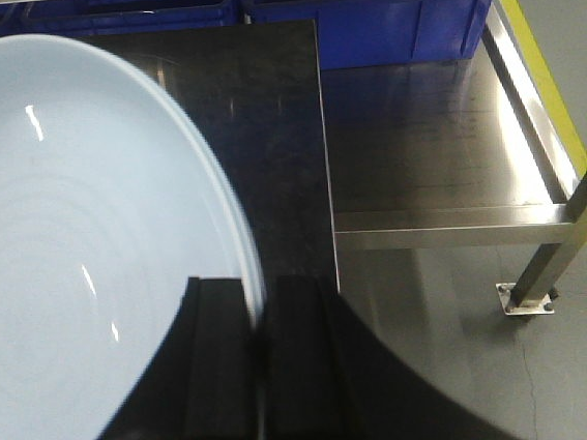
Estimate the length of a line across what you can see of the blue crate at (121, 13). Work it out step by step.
Actual span ≈ 40.4 cm
Endpoints: (22, 21), (239, 4)
Span in the image = √((239 − 22)² + (21 − 4)²) = 218 px
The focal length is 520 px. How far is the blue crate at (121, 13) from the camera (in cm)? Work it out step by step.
Distance = focal length × actual span ÷ span in the image = 520 × 40.4 ÷ 218 = 96.4 cm
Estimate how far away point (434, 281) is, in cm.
117.5
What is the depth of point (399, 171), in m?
0.909
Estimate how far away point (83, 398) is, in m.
0.154
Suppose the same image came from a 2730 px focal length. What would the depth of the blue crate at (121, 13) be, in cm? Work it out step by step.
Distance = focal length × actual span ÷ span in the image = 2730 × 40.4 ÷ 218 = 505.9 cm
